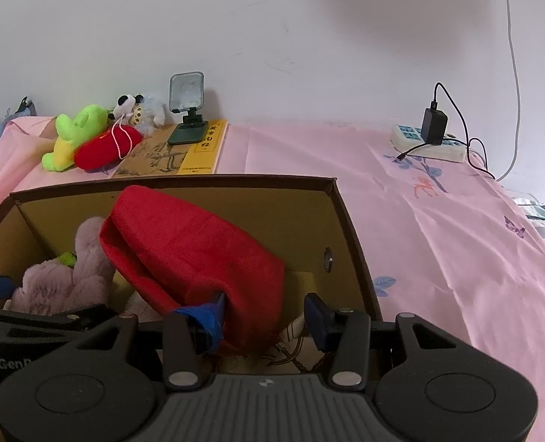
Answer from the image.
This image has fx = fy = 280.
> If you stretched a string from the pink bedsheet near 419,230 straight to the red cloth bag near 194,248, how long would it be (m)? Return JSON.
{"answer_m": 0.282}
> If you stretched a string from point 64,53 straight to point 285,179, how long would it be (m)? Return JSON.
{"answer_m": 0.660}
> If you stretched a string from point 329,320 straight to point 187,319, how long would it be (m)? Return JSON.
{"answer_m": 0.055}
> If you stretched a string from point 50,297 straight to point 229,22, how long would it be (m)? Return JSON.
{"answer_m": 0.547}
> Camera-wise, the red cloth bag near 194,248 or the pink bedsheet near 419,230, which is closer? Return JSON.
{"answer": "red cloth bag"}
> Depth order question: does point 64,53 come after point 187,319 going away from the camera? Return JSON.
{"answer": true}
